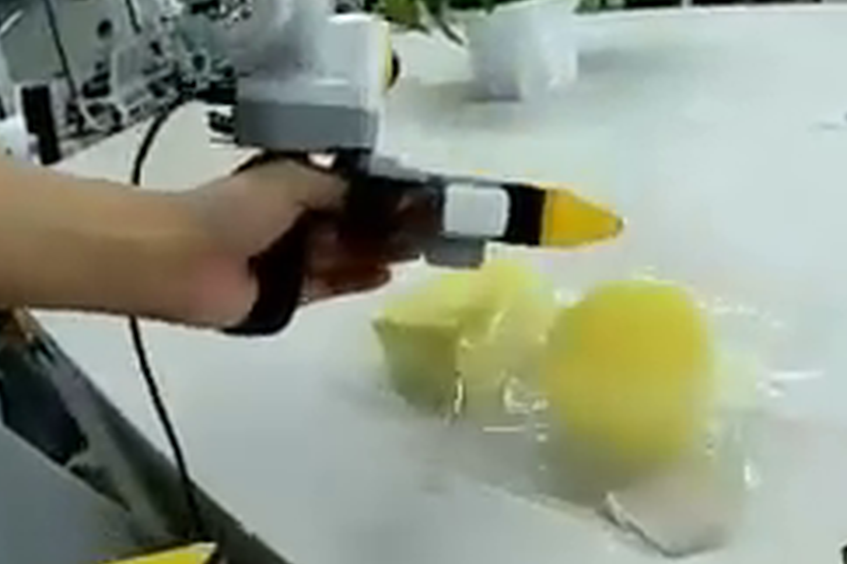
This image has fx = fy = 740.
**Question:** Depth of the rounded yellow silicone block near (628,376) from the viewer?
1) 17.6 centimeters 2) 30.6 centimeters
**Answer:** 2

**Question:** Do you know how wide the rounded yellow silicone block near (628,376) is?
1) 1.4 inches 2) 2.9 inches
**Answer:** 2

